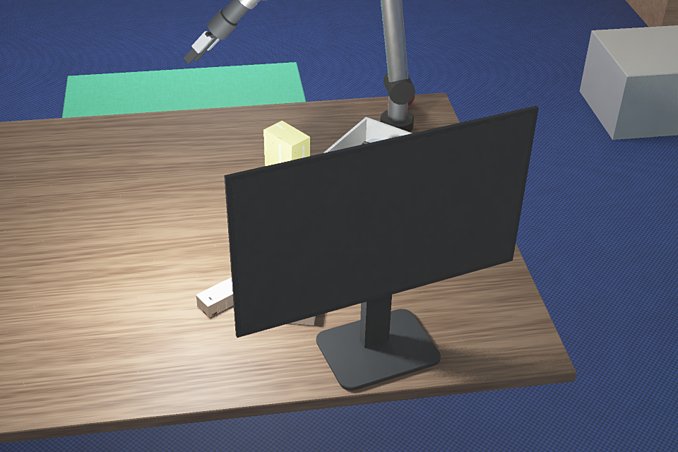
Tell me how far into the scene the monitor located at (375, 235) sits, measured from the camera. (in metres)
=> 1.75 m.
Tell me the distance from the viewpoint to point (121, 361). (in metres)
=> 1.92 m.
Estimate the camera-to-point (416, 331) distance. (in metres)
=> 1.98 m.
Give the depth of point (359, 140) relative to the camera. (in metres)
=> 2.51 m.
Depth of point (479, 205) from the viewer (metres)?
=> 1.81 m.
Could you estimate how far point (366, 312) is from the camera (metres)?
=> 1.88 m.
